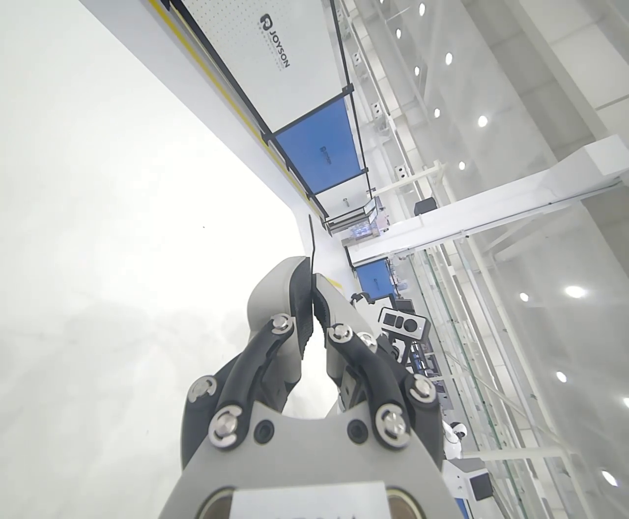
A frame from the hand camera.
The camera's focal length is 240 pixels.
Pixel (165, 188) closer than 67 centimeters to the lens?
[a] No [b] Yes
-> [b]
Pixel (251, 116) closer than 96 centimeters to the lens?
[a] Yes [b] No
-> [b]
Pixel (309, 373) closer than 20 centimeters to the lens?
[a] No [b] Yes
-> [a]
